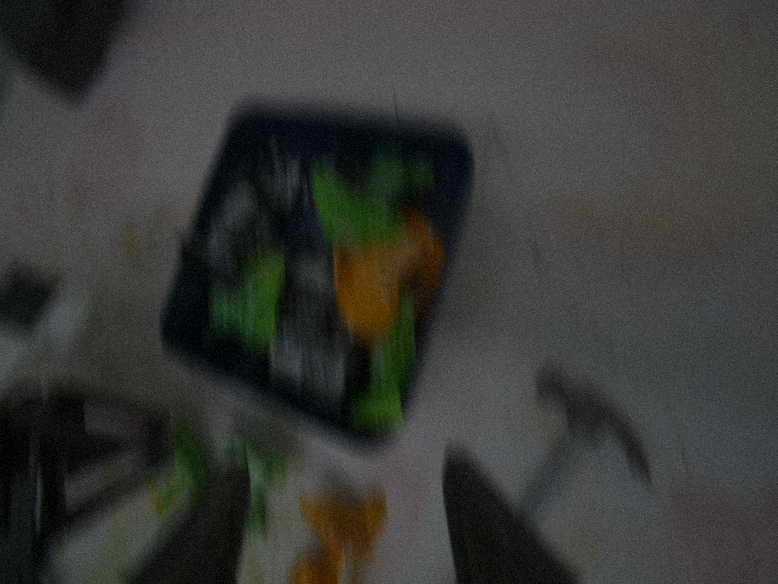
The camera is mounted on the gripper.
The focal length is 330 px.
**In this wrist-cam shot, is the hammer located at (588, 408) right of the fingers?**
yep

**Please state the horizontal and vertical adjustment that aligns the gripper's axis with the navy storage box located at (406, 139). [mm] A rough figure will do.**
41 right / 72 up

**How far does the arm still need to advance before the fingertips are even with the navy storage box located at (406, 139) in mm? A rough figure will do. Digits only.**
178

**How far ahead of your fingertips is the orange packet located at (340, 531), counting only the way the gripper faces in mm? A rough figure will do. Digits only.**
59

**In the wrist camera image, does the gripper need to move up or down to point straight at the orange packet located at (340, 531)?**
down

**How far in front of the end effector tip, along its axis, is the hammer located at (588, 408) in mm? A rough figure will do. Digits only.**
78

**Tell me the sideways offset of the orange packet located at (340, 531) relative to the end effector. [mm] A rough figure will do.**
3 left

